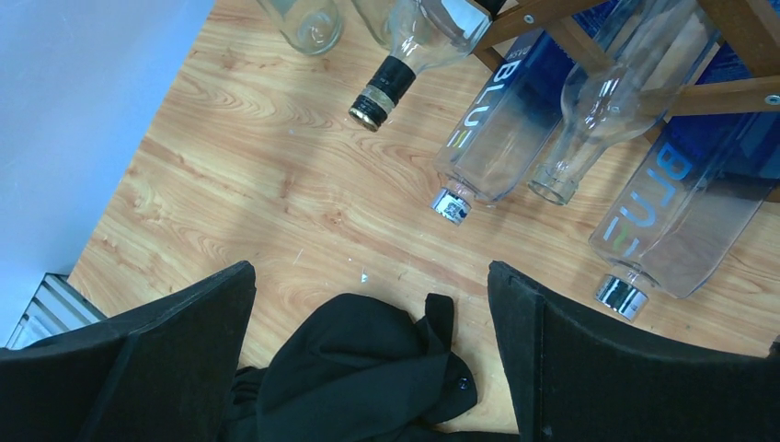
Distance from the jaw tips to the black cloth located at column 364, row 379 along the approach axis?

42 millimetres

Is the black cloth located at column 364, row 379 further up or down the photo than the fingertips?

Down

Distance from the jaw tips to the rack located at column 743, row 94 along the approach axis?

123 millimetres

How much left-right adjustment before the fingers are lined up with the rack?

Right: 214 millimetres

